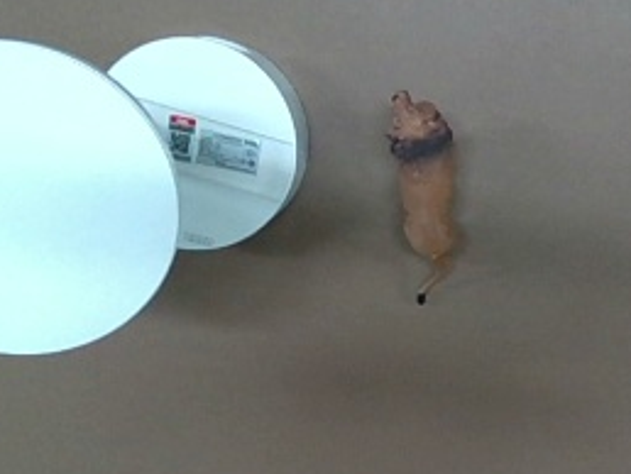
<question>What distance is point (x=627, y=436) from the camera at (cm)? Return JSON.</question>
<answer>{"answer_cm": 56.5}</answer>
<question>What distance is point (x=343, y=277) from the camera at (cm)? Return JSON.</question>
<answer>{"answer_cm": 57.4}</answer>
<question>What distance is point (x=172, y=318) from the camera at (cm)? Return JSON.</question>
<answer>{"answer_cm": 59.7}</answer>
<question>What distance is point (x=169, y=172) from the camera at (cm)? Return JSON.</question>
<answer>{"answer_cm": 35.4}</answer>
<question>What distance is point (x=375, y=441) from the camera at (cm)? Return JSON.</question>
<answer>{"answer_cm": 59.2}</answer>
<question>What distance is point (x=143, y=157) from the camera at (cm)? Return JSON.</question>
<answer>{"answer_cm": 35.3}</answer>
